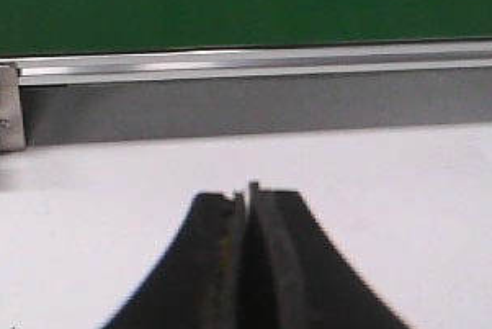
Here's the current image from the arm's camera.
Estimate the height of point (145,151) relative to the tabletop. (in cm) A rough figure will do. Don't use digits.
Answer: zero centimetres
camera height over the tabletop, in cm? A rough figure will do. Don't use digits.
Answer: thirty-six centimetres
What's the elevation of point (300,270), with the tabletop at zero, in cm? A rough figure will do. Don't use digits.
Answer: twenty-eight centimetres
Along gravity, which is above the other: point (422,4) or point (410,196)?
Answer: point (422,4)
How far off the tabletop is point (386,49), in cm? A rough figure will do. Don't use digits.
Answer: six centimetres
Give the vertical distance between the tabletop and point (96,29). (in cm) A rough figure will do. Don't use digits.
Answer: seven centimetres
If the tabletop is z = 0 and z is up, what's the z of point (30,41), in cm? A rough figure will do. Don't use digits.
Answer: seven centimetres
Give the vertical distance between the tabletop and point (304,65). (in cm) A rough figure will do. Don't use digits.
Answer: six centimetres
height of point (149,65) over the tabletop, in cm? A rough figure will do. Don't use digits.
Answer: six centimetres
